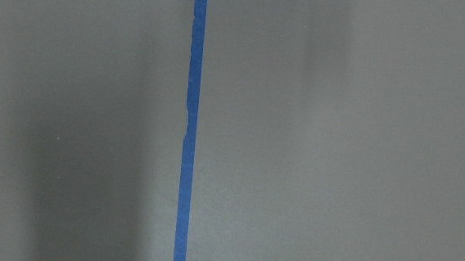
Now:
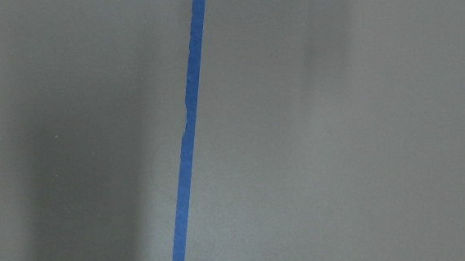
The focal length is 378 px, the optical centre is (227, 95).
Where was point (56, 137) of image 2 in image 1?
[57, 138]
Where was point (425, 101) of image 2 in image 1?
[425, 104]
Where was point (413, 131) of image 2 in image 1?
[413, 134]
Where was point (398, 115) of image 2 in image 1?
[398, 118]
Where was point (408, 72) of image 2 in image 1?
[408, 75]
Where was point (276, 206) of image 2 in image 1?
[276, 208]
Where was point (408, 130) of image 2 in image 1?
[409, 133]
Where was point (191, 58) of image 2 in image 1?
[193, 60]
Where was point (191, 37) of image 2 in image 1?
[193, 39]
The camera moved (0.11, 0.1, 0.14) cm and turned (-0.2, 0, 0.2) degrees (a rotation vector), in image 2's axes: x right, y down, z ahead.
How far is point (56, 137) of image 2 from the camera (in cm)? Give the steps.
Same point in image 1: (57, 138)
Lens distortion: small
With the camera's turn undone = (57, 138) rotated by (0.2, 0, -0.2) degrees = (57, 137)
Disparity in x = 57 - 56 = 1 px, too small to triangulate
Depth by eye ≈ 30.0 cm
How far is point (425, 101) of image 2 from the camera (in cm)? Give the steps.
Same point in image 1: (425, 104)
Lens distortion: small
With the camera's turn undone = (425, 104) rotated by (0.2, 0, -0.2) degrees = (425, 102)
Disparity in y = 102 - 101 = 1 px, too small to triangulate
Depth by eye ≈ 31.3 cm
